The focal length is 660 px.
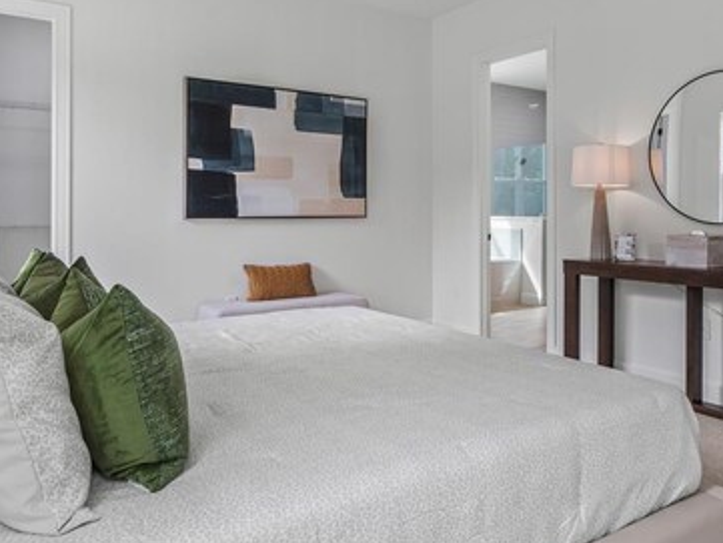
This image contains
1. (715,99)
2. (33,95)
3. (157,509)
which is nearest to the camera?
(157,509)

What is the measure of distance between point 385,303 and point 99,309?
4.14 m

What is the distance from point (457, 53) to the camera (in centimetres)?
523

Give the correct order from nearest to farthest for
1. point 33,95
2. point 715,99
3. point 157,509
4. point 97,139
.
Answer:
1. point 157,509
2. point 715,99
3. point 97,139
4. point 33,95

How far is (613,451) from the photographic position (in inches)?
61.0

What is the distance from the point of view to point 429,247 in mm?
5584

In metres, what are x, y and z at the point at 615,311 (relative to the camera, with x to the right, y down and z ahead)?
(1.63, 0.25, 4.11)

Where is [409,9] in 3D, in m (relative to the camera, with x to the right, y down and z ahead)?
(0.39, -2.14, 5.18)

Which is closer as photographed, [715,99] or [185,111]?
[715,99]

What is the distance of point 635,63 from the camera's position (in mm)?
3831

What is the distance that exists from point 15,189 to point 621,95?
4424mm

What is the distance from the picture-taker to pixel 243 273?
4663 millimetres

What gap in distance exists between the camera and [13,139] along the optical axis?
5132 mm

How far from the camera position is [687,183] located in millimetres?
3575

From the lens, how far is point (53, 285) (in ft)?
6.12

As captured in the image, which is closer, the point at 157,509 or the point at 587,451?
the point at 157,509

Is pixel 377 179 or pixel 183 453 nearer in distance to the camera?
pixel 183 453

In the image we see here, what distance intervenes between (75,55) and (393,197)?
8.18ft

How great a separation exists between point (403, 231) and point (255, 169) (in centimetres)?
140

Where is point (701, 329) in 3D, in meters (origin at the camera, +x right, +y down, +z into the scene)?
(1.90, 0.32, 3.56)

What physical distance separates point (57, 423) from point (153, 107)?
3.52 metres

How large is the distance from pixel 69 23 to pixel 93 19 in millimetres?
144

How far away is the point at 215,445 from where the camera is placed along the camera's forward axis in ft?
4.67
